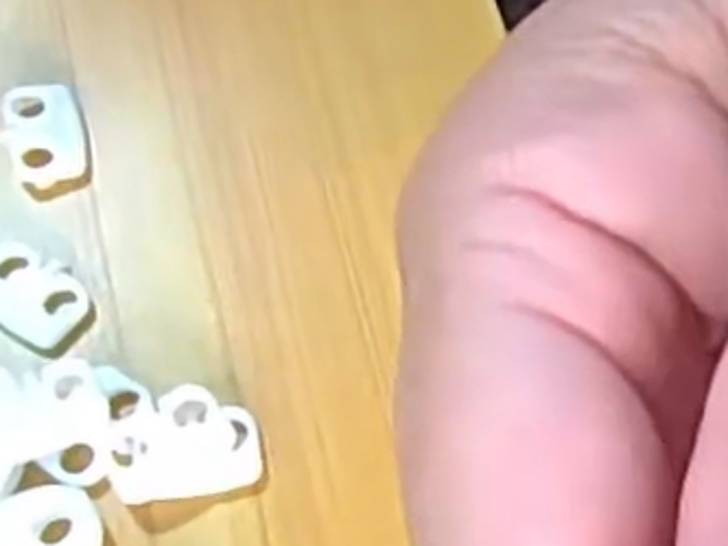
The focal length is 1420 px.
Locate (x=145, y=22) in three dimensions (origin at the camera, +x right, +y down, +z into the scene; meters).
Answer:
(-0.038, -0.043, 0.244)

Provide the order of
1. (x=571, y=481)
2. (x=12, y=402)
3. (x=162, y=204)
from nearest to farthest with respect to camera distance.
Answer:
(x=571, y=481) → (x=12, y=402) → (x=162, y=204)

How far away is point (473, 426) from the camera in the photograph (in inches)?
4.37

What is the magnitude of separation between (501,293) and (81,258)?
118mm

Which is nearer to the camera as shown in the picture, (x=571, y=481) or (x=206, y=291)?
(x=571, y=481)

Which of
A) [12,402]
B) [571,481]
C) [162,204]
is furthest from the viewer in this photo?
[162,204]

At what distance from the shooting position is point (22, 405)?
0.20 meters

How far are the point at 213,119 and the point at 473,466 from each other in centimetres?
13.4

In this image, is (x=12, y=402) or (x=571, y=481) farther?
(x=12, y=402)

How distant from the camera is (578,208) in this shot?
0.388 ft

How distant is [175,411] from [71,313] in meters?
0.03

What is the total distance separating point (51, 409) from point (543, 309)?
0.356ft

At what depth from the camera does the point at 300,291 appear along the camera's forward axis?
21.6 cm

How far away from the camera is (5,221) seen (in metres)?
0.22

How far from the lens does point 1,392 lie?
0.20m

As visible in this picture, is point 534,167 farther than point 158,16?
No

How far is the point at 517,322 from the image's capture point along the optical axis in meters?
0.11

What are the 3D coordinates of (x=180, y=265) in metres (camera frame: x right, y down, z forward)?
(-0.028, -0.001, 0.220)

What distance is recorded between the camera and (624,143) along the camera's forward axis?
4.68 inches

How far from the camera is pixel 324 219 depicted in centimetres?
22.2

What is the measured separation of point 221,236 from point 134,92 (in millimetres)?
32

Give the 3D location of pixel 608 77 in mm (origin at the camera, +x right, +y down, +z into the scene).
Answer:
(21, -17, 121)

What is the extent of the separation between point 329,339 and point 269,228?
22mm
